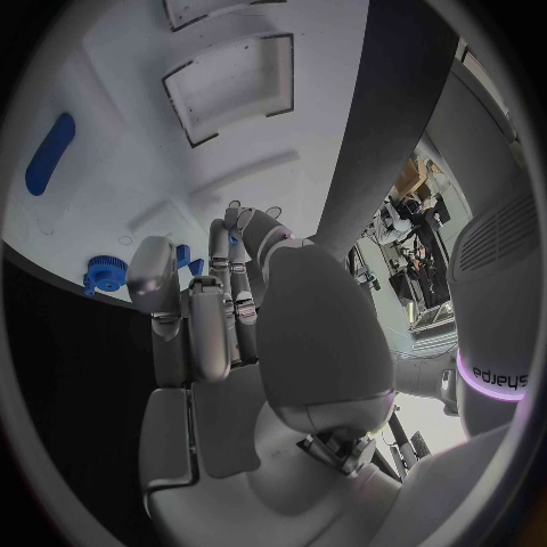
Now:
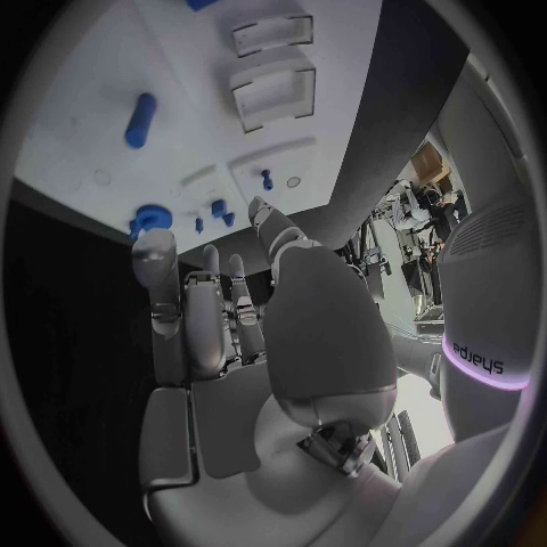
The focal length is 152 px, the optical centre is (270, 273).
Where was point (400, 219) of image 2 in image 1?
[383, 234]
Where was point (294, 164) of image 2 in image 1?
[272, 190]
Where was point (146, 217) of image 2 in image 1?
[98, 270]
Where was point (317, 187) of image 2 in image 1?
[303, 216]
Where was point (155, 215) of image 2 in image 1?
[108, 269]
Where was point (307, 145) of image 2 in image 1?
[286, 161]
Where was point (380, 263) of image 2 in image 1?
[368, 282]
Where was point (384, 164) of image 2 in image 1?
[376, 179]
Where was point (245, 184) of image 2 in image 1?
[210, 222]
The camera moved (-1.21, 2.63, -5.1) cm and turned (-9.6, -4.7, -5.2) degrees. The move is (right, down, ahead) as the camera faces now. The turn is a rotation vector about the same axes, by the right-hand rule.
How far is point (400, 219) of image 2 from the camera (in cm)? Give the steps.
Match in image 1: (383, 234)
Lens distortion: too large to triangulate
Depth ~ 195.7 cm
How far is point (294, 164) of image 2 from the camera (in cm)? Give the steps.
Match in image 1: (272, 190)
Lens distortion: too large to triangulate
Depth ~ 18.6 cm
